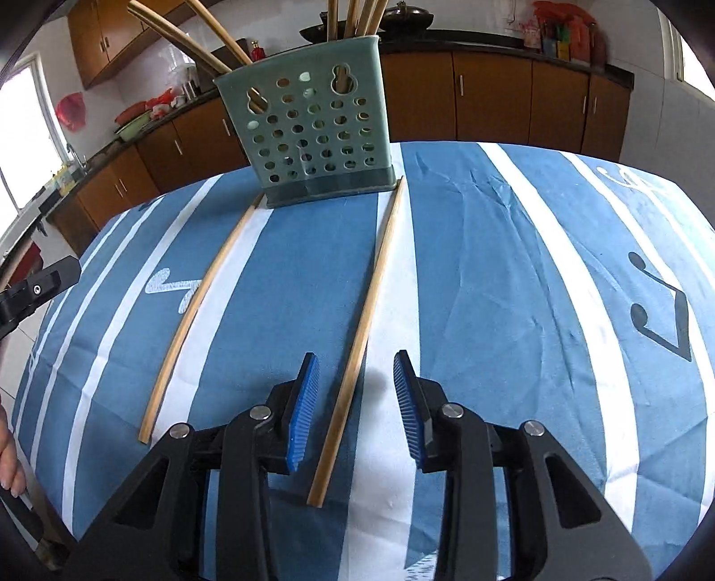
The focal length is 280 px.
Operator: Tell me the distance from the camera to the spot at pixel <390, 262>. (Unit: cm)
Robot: 18.2 cm
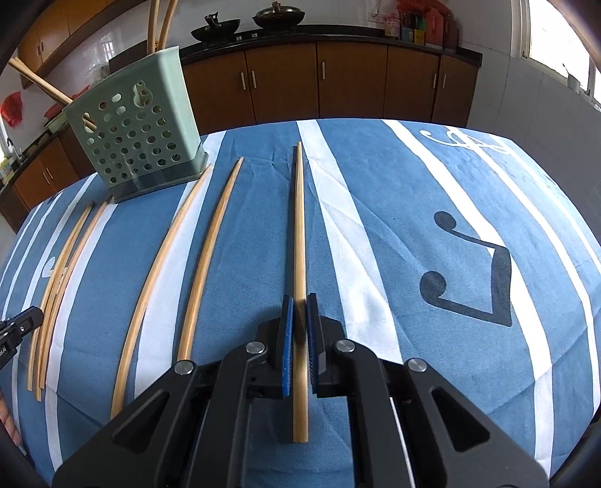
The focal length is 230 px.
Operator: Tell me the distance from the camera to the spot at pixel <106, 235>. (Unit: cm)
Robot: 18.1 cm
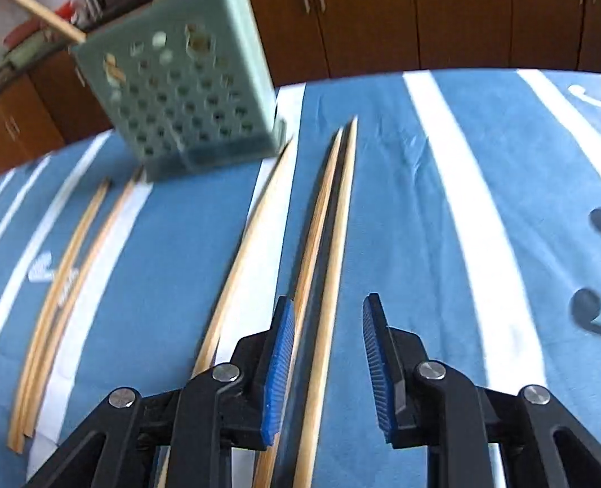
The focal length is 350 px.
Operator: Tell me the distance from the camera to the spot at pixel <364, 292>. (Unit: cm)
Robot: 17.4 cm
